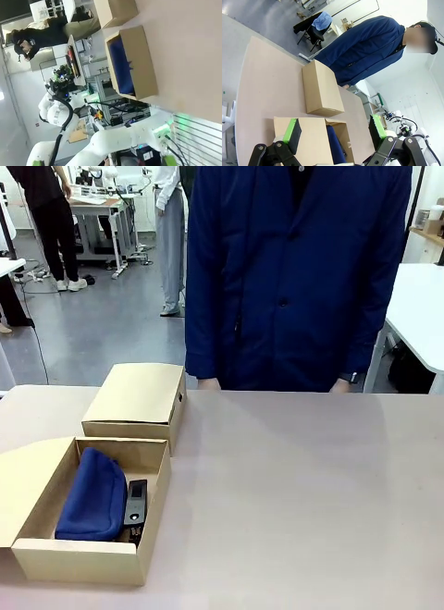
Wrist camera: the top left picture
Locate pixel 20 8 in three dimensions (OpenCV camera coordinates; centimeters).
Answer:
(-248.5, -217.3, 535.7)

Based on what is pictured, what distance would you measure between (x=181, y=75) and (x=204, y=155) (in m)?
0.400

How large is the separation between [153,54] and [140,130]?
0.423m

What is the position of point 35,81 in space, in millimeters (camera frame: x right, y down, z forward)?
(-2100, -69, 5673)

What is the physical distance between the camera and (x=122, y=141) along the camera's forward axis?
93.4 centimetres

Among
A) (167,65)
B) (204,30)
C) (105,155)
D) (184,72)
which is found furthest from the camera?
(105,155)

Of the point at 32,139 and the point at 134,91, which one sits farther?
the point at 32,139

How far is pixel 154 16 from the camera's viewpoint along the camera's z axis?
609 millimetres

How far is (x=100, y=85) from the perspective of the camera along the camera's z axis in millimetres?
2564

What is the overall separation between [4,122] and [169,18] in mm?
4327

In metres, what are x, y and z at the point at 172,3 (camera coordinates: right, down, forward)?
(0.159, -0.206, 0.508)

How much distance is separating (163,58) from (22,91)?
5.585m

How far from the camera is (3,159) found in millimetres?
3199

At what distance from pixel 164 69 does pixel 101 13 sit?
13.30 inches

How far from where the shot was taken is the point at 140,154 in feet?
7.616

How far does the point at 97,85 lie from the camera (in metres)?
2.573

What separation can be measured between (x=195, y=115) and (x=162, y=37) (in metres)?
0.240

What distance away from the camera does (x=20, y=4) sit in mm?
5345

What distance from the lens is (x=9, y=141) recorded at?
3.870 metres

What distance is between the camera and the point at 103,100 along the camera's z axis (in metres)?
2.558

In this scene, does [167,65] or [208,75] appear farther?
[167,65]

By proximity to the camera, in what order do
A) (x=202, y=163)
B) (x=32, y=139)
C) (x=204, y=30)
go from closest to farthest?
(x=204, y=30), (x=202, y=163), (x=32, y=139)

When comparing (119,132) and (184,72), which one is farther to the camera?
(119,132)
